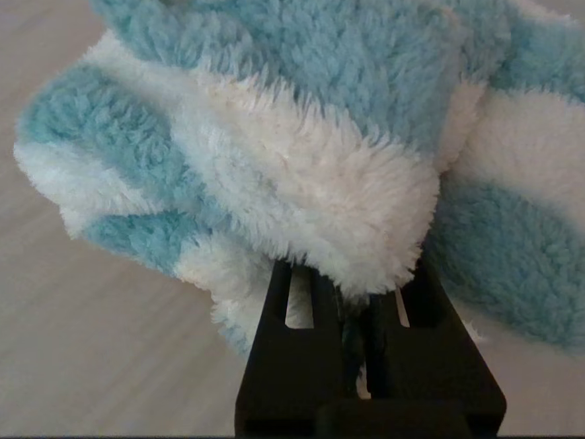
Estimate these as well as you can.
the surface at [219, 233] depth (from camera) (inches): 4.4
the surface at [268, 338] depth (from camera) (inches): 3.2
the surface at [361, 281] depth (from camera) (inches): 3.6
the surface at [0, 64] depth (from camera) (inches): 9.5
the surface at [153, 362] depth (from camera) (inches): 6.8
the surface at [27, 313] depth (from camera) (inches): 6.8
